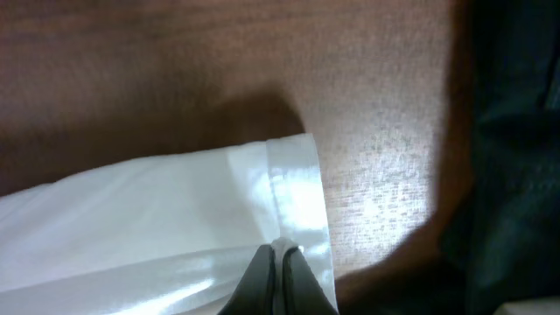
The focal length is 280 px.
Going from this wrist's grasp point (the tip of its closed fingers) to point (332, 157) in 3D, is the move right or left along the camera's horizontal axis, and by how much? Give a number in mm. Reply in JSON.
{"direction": "right", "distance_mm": 29}

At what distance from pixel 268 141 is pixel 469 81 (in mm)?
99

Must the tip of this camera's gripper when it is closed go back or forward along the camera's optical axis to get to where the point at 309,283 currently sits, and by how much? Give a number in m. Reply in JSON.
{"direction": "back", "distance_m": 0.028}

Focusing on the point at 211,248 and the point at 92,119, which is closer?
the point at 92,119

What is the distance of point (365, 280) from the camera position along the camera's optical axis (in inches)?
7.45

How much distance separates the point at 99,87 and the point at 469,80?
0.173 meters

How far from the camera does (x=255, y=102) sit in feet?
0.443

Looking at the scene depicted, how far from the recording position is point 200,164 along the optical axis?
0.141m

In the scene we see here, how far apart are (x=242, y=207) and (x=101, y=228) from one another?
0.078m

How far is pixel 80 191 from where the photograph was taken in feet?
0.474

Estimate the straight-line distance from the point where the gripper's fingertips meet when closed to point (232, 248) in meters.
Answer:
0.069

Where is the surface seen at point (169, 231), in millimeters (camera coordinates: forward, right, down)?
(153, -58, 40)

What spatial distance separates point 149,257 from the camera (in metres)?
0.158

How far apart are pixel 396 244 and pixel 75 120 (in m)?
0.191

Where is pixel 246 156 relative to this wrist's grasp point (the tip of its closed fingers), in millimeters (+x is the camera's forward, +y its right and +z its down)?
(44, -15, -35)

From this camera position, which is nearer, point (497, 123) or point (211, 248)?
point (497, 123)

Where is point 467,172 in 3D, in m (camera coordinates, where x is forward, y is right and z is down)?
(0.155, 0.105, 0.009)

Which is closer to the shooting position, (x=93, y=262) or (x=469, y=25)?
(x=469, y=25)

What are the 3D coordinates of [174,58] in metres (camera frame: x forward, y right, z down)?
(0.126, -0.046, -0.044)

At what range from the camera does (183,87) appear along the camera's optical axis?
13.1cm

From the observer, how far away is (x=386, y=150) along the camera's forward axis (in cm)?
14.8

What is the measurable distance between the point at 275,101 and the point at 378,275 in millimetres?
136

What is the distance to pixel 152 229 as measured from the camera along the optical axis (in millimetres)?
152

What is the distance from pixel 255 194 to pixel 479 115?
0.111 meters

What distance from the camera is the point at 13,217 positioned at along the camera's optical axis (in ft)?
0.484
